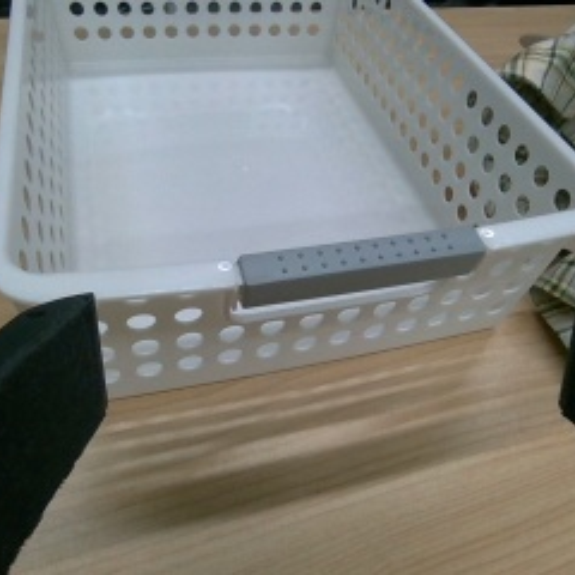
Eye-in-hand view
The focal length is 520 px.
teleop here, will the grey handle strip seen at [360, 262] fit between the pads at 0.03 m open? (yes/no)
=> yes
From this vantage point, how far off is the grey handle strip seen at [360, 262] (m)? Round it. Answer in a sentence.
=> Relative to the camera, the grey handle strip seen at [360, 262] sits at a depth of 0.15 m.
